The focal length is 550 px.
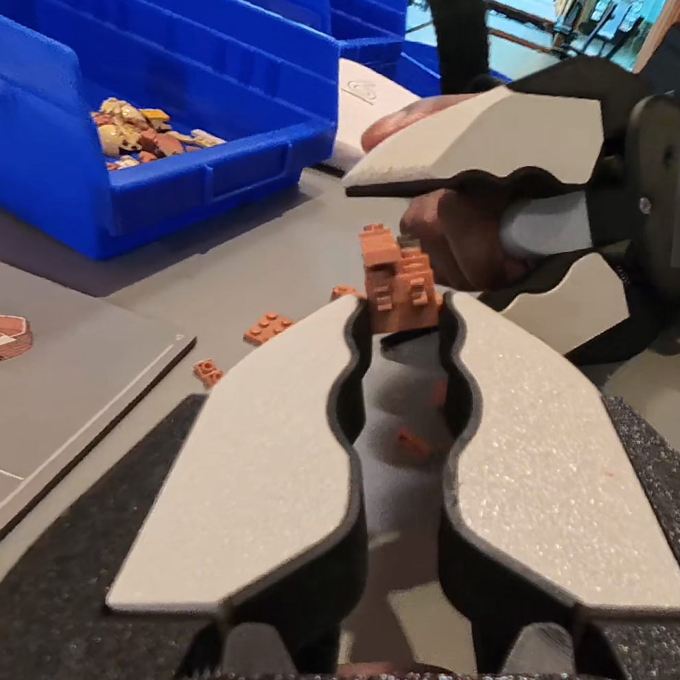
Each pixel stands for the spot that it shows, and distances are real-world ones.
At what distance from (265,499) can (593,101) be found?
0.546 feet

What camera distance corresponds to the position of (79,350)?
0.244 meters

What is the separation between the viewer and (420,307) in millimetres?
125

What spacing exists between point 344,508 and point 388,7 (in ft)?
2.551

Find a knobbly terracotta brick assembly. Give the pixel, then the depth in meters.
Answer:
[398, 284], 0.124 meters

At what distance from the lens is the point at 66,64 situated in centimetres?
23.1

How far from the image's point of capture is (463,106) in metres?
0.151

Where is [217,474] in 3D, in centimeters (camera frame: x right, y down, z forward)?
(-1.7, 1.9, 8.1)

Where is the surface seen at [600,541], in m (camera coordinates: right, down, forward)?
(0.033, 0.025, 0.066)

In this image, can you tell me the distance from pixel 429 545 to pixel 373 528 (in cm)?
2.2

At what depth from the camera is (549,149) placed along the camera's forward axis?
163 mm

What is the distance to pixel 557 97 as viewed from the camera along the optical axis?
164 mm

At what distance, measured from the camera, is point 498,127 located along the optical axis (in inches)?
6.02

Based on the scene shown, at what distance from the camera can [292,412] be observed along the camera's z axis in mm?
91
